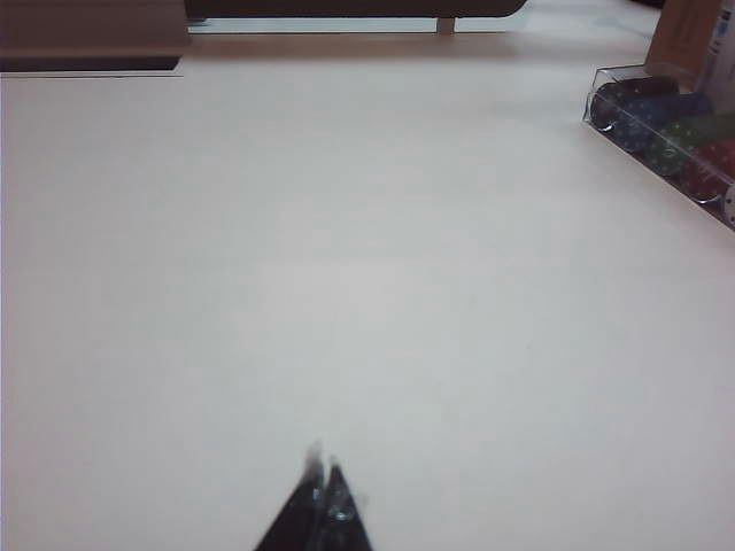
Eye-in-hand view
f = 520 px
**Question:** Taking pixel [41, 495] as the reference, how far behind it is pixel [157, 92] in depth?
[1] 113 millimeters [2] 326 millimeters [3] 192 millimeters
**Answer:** [2]

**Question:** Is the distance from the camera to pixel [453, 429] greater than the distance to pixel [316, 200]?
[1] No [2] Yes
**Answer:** [1]

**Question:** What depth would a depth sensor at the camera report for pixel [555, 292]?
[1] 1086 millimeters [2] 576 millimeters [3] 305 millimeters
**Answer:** [3]

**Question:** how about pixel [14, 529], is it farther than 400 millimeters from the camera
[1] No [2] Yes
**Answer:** [1]

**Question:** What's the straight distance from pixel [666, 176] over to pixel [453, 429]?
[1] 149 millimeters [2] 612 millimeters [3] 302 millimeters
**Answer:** [3]

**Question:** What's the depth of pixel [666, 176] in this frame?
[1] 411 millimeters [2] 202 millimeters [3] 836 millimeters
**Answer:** [1]

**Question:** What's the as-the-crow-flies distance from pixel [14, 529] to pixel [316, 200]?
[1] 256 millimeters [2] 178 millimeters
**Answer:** [1]

